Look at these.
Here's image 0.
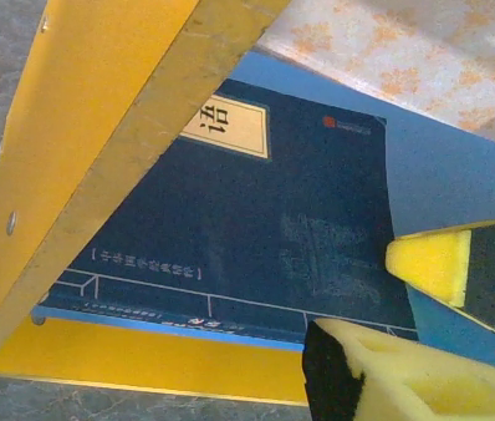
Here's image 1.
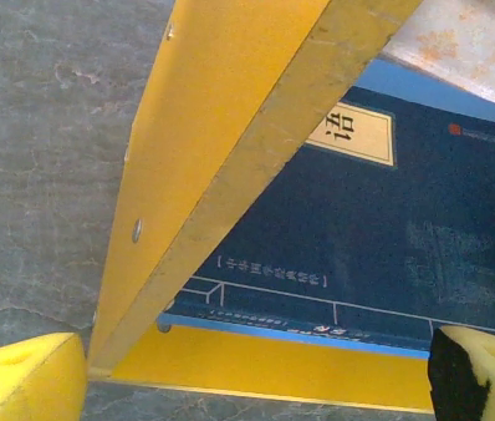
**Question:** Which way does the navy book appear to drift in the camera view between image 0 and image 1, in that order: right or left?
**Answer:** Right

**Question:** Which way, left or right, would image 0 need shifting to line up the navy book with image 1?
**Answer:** Right

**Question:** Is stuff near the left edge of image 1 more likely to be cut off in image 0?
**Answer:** Yes

